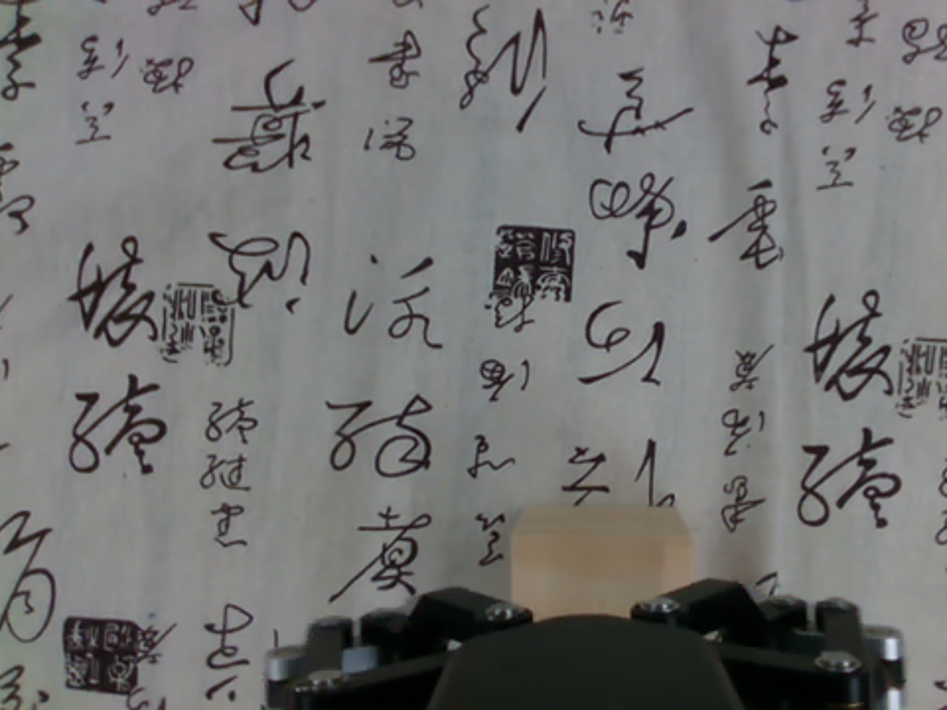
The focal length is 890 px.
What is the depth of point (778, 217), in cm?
34.5
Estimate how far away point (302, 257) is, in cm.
34.9
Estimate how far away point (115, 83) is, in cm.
34.8
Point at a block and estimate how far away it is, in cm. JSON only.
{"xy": [600, 555], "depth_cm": 29.3}
